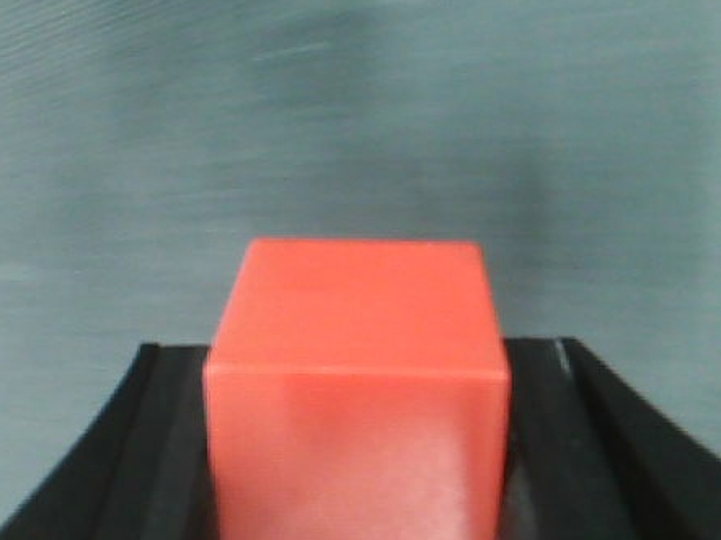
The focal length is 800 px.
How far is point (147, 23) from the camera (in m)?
0.156
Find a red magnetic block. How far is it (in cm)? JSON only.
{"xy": [358, 367], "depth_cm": 9.1}
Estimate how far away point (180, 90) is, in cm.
15.8
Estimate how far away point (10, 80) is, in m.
0.159
